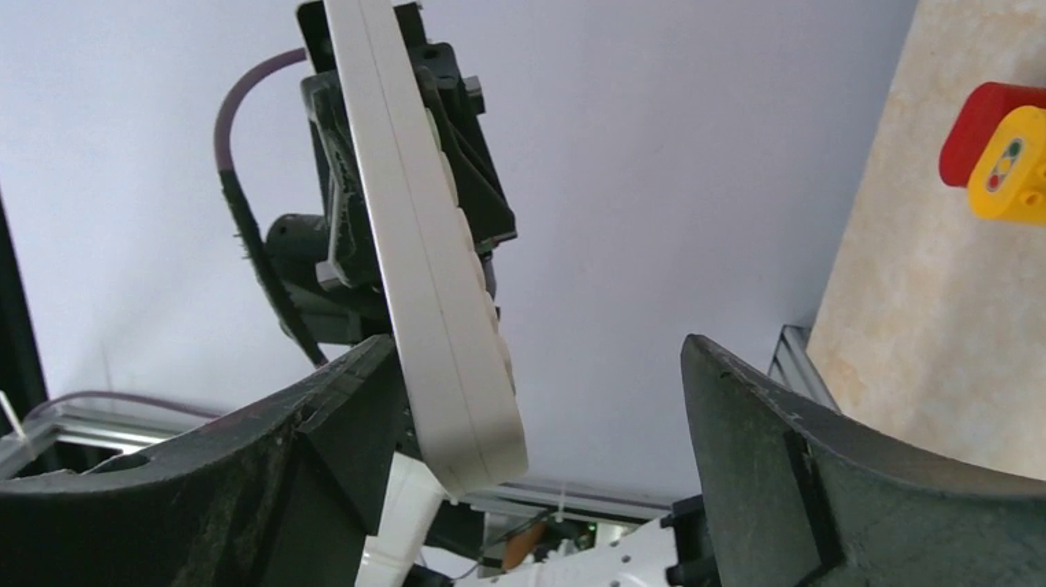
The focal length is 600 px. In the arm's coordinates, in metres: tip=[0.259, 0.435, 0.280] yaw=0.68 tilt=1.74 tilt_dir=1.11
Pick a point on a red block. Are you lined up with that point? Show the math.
Red block: pixel (994, 99)
Where the gripper would land if lowered straight down: right of the image
Error right in the image: about 0.201 m, after correcting for the viewing angle (in raw pixels, the point is left of the landing spot)
Error up in the image: about 0.141 m
Image right, in the arm's axes = (cos(yaw), sin(yaw)) = (cos(0.68), sin(0.68)) = (0.778, 0.629)
Image up, in the arm's axes = (-sin(yaw), cos(yaw)) = (-0.629, 0.778)
Move = error right * image right + error up * image up = 0.201 * (0.778, 0.629) + 0.141 * (-0.629, 0.778) = (0.068, 0.236) m
New position = tip + move = (0.259, 0.435) + (0.068, 0.236) = (0.327, 0.671) m
Length of the move = sqrt(0.068^2 + 0.236^2) = 0.246 m
Lined up (within 0.02 m)? 0.246 >= 0.02, so no
